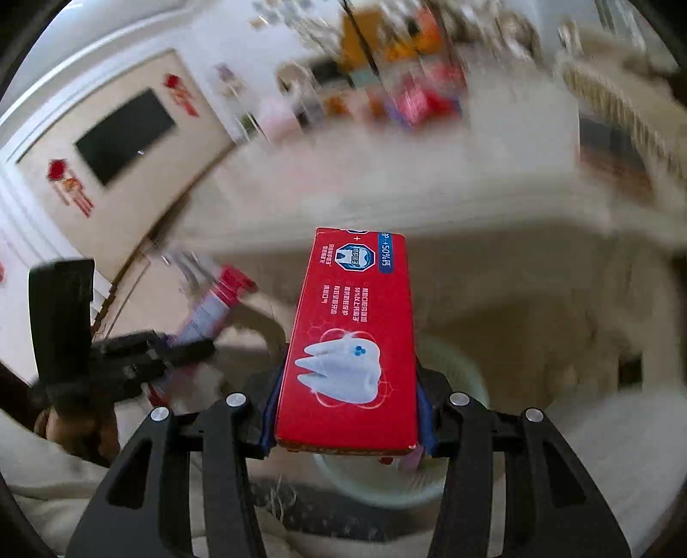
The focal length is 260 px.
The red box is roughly 0.05 meters across.
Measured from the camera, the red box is 0.08 meters away.
